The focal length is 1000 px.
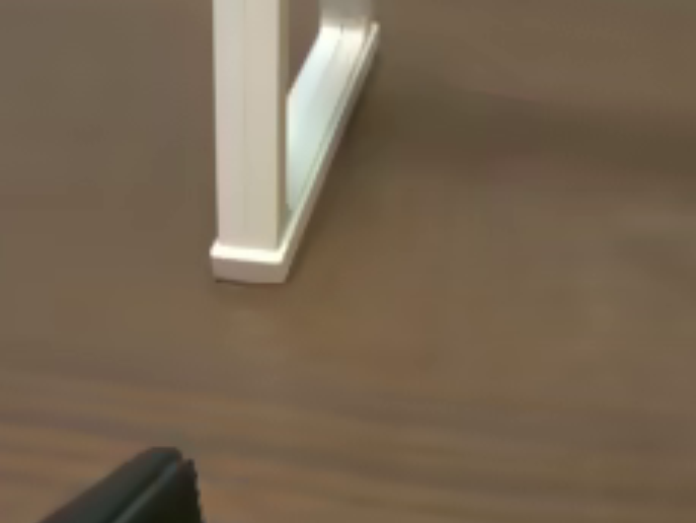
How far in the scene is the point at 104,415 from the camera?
1.046 feet

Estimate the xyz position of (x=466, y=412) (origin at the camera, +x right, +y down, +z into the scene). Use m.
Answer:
(0.038, 0.046, 0.312)

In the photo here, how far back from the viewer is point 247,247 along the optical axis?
0.35 metres

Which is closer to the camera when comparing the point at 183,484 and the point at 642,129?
the point at 183,484

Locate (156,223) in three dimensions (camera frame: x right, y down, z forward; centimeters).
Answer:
(-6.8, -1.5, 38.4)

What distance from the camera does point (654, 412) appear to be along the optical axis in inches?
12.11

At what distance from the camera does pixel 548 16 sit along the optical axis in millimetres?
494

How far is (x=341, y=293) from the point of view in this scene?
35.2 centimetres

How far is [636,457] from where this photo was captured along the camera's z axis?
294 millimetres

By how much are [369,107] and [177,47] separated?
0.10 metres

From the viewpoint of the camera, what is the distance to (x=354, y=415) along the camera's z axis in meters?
0.31

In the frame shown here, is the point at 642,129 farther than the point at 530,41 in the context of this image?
No

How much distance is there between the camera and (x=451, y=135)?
420mm

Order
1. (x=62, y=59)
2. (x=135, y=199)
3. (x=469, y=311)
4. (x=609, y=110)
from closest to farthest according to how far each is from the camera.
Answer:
1. (x=469, y=311)
2. (x=135, y=199)
3. (x=609, y=110)
4. (x=62, y=59)

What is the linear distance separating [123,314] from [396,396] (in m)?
0.10

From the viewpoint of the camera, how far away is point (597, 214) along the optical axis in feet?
1.24

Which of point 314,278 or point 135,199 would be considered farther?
point 135,199

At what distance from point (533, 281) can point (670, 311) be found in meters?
0.05

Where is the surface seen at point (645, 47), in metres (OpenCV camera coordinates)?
(0.147, -0.106, 0.470)

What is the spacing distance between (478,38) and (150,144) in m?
0.17

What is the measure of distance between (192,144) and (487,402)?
0.18 meters

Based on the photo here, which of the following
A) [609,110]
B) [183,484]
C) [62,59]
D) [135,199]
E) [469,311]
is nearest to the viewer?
[183,484]

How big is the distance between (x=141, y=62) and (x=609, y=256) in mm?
234
